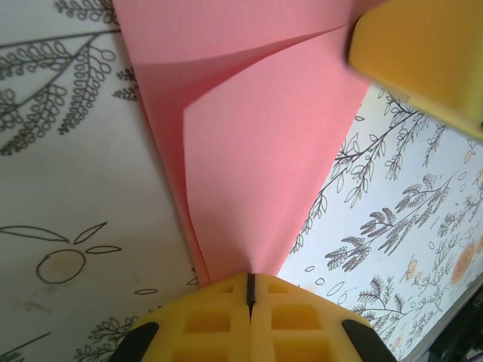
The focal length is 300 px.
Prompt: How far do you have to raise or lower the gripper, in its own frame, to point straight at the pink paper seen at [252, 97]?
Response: Up: 59 mm.

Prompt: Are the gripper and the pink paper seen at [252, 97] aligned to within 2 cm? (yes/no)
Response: No.

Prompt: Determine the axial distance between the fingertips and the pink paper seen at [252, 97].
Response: 6 mm.

